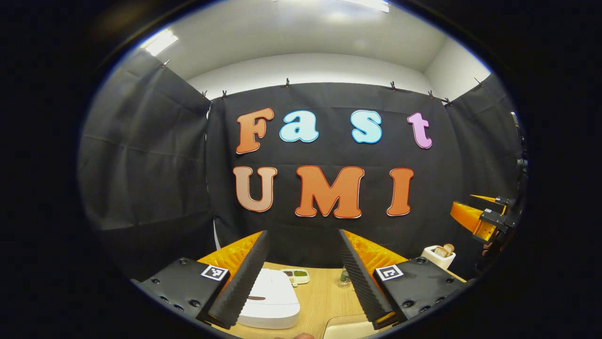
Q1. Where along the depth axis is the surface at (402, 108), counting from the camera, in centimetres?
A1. Somewhere near 70.1 centimetres.

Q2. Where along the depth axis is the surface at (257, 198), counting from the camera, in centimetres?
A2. Somewhere near 89.4 centimetres.

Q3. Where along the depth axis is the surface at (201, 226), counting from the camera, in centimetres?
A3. Somewhere near 80.4 centimetres.

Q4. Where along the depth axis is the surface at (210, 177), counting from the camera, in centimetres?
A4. Somewhere near 96.6 centimetres.

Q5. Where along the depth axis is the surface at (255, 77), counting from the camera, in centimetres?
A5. Somewhere near 107.9 centimetres.

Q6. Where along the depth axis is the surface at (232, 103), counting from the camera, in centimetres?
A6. Somewhere near 104.5 centimetres.

